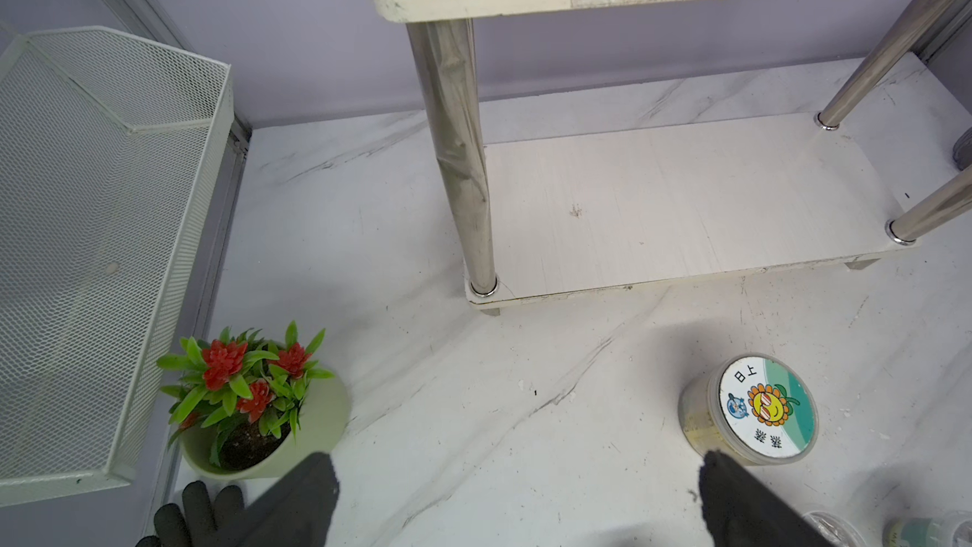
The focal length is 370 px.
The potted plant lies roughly 28 cm from the fingertips.
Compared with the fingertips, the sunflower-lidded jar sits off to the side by 19 cm right.
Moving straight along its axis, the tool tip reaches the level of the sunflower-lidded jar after 16 cm.
